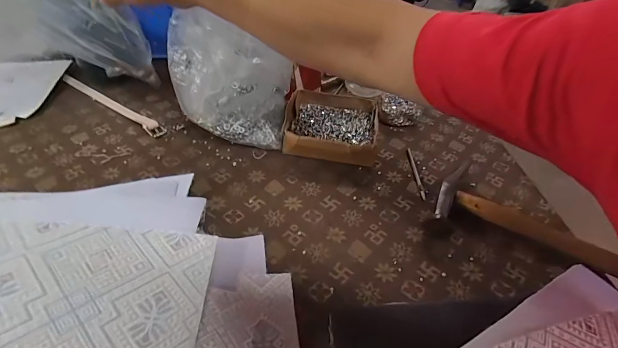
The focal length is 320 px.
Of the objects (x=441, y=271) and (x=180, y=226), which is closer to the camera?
(x=180, y=226)

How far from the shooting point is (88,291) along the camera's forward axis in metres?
0.223

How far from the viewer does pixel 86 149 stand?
44.1cm

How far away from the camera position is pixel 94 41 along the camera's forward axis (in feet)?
1.544

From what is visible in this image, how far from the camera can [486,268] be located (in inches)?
13.50

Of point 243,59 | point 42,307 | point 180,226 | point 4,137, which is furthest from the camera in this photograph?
point 4,137

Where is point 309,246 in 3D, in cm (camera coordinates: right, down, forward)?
(0.1, 8.1, 35.2)

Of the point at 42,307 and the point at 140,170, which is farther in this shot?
the point at 140,170

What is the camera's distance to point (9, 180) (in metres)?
0.391

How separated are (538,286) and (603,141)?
0.597 ft

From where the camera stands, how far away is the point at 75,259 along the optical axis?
236mm

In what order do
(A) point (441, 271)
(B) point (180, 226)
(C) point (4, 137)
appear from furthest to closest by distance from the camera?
1. (C) point (4, 137)
2. (A) point (441, 271)
3. (B) point (180, 226)

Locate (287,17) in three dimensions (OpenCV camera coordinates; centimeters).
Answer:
(-2.0, -14.9, 30.2)

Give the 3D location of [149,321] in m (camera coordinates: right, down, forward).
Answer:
(-0.110, 0.102, 0.219)

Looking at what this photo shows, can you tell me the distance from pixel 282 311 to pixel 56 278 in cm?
17.9

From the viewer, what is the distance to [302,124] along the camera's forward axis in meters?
0.496

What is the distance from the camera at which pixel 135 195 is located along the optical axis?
29.4 centimetres

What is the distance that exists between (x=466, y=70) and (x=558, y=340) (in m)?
0.211

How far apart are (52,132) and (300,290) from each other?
1.415 feet

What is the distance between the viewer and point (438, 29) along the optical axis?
25.3 cm

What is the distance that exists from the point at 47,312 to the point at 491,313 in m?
0.361

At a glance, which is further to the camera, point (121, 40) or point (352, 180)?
point (121, 40)

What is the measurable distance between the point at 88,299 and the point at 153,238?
5.9cm
